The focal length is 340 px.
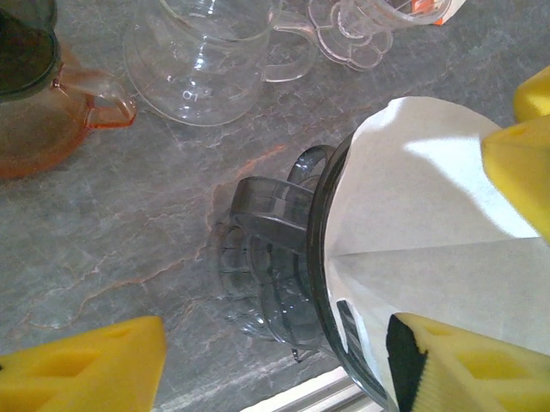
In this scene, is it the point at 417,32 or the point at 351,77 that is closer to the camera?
the point at 351,77

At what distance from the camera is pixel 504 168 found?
4.06 inches

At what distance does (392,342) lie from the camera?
0.294 feet

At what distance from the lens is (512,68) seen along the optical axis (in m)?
0.442

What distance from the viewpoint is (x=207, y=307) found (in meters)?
0.248

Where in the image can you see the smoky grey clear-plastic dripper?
(266, 257)

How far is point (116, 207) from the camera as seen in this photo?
238 mm

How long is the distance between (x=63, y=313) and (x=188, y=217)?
0.334 ft

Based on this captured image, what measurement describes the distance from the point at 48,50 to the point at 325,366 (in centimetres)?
27.6

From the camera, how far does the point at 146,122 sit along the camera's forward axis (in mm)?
256

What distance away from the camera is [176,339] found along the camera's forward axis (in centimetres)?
23.7

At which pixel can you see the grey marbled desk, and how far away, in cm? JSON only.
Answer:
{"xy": [129, 232], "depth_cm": 23.8}

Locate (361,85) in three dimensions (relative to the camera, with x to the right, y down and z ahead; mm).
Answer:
(92, -123, 341)

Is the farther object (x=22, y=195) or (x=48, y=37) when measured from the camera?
(x=22, y=195)

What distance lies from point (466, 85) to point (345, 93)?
0.179m

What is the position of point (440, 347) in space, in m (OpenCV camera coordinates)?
(0.036, 0.030, 0.071)

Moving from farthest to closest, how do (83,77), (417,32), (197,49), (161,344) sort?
(417,32) > (197,49) > (83,77) > (161,344)

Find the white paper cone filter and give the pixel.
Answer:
(412, 197)

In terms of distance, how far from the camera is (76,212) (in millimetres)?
228

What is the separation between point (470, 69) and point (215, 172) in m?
0.351
